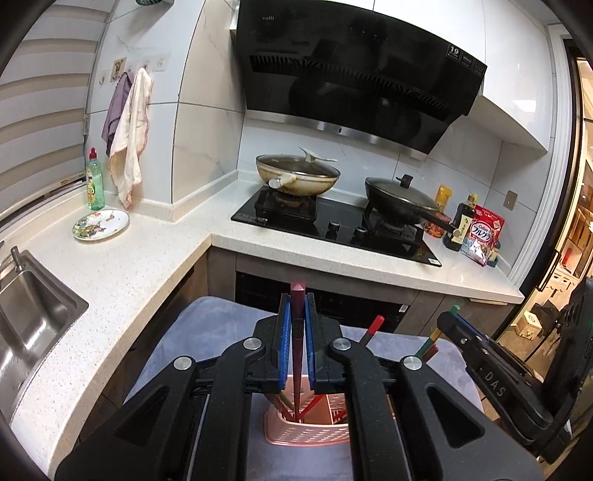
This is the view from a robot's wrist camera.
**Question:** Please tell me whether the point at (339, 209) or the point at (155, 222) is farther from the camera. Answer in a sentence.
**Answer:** The farther one is the point at (339, 209).

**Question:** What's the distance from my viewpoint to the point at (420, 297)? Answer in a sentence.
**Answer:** The camera is 26.5 inches from the point at (420, 297).

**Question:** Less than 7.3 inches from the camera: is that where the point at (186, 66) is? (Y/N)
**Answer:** N

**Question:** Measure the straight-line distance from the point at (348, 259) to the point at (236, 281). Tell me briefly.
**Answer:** Around 14.3 inches, point to point.

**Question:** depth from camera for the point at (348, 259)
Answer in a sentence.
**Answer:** I'd say 25.5 inches.

